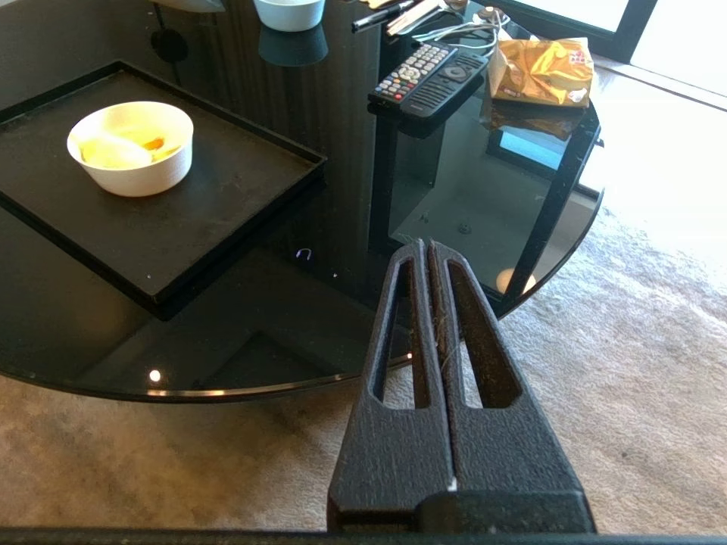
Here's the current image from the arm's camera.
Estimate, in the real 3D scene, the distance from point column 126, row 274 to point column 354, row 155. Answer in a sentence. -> As the crow flies, point column 126, row 274 to point column 354, row 155 is 275 mm.
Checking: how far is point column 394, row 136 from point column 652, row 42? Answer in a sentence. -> The straight-line distance between point column 394, row 136 and point column 652, row 42 is 1731 mm.
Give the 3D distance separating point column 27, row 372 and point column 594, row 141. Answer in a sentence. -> Measured in 3D, the distance from point column 27, row 372 to point column 594, row 141 is 646 mm.
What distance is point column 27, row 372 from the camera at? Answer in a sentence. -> The camera's distance to point column 27, row 372 comes out to 387 mm.
